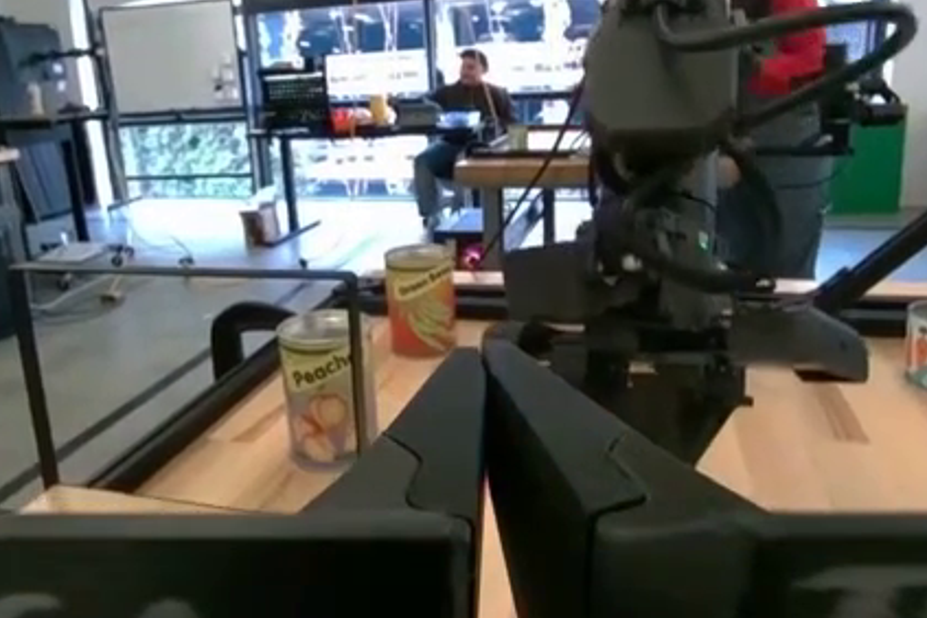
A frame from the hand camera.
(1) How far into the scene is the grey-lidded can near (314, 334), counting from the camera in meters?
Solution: About 0.50 m from the camera.
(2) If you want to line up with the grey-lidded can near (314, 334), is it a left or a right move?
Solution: Left, judging by the image.
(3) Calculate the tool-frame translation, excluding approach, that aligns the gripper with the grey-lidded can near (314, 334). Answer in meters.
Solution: Shift 0.08 m left and 0.17 m down.
